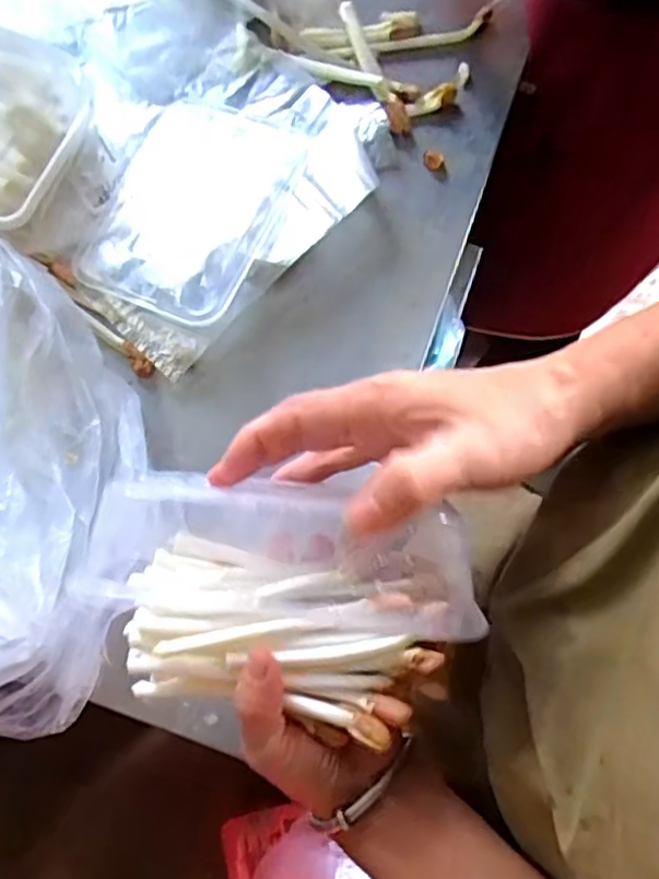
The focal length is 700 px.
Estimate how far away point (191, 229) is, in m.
0.465
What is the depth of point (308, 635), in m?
0.299
